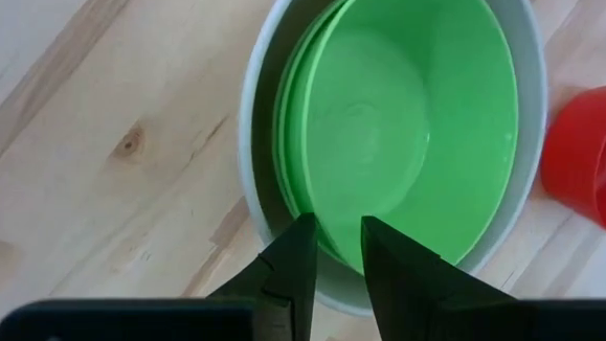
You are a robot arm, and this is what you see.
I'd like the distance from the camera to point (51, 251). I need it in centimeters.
16.2 cm
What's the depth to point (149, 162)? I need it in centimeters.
16.7 cm
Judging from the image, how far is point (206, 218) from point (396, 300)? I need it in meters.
0.131 m
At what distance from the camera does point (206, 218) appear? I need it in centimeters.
18.4 cm
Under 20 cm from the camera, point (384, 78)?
Yes
